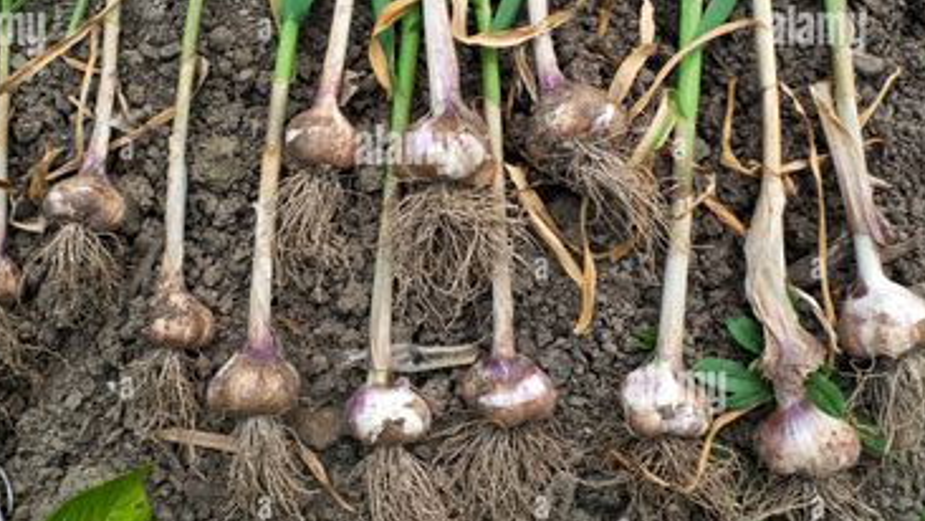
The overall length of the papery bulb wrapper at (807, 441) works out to five centimetres.
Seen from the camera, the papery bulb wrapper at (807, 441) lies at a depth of sixty-eight centimetres.
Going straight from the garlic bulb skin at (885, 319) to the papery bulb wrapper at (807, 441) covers eight centimetres.
